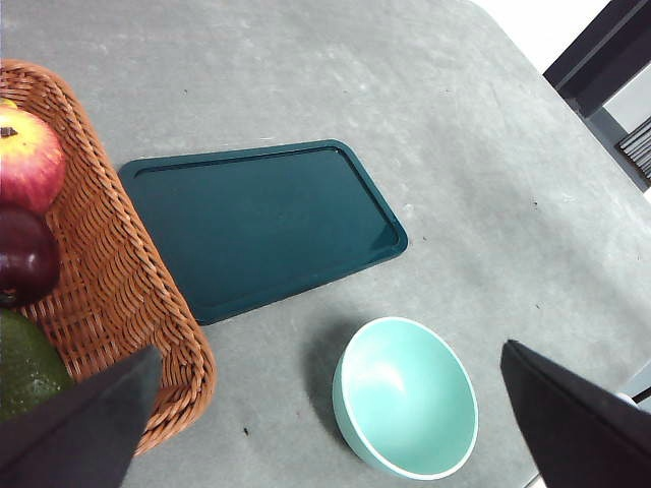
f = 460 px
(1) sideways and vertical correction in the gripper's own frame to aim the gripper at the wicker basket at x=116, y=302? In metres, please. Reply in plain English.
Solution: Go 0.150 m to the left and 0.078 m down.
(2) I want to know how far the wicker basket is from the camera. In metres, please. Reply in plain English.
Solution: That's 0.319 m.
